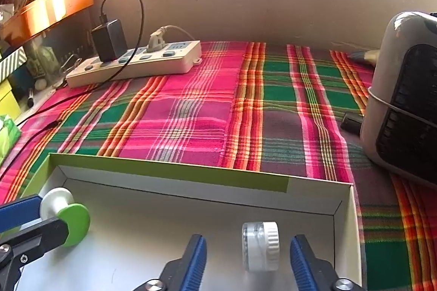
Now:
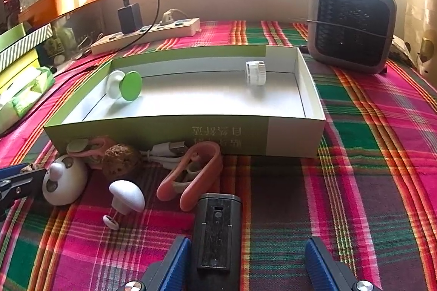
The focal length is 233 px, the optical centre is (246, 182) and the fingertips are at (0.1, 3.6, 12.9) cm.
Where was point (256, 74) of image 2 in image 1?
[260, 259]
